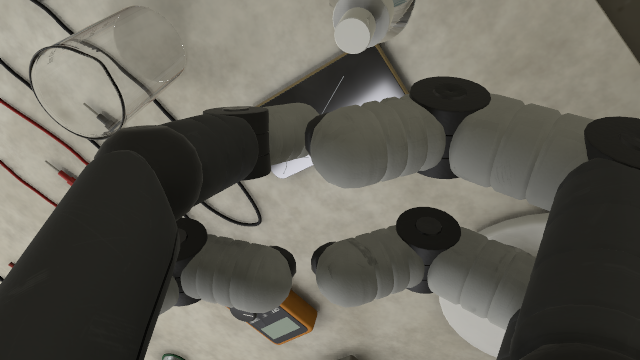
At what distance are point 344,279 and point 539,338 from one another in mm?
58

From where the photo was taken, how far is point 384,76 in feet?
1.129

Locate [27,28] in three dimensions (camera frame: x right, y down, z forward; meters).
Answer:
(-0.261, -0.135, 0.408)

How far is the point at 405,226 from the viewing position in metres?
0.115

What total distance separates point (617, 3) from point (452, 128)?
3.458 feet

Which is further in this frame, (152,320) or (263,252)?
(263,252)

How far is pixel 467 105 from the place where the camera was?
0.088 m

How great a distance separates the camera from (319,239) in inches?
18.77

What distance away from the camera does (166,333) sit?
670 millimetres

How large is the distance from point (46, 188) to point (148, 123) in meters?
0.195

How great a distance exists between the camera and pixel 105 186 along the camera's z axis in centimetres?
6.7

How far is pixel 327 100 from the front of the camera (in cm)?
36.8

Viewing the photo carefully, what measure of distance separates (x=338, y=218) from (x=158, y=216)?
38.9 cm

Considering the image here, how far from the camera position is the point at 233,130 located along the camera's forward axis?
0.100 meters

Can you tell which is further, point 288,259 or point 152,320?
point 288,259

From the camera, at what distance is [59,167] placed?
20.04 inches

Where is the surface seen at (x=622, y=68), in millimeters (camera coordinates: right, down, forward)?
(204, -75, 309)

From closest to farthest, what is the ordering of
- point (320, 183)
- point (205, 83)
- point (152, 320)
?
point (152, 320) → point (205, 83) → point (320, 183)

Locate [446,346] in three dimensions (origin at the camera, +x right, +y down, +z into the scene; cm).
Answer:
(14.7, 19.3, 53.1)

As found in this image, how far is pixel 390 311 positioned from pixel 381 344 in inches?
2.61

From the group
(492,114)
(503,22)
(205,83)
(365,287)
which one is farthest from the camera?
(205,83)

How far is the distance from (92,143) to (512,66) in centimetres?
39.9

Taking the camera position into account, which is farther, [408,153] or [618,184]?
[408,153]
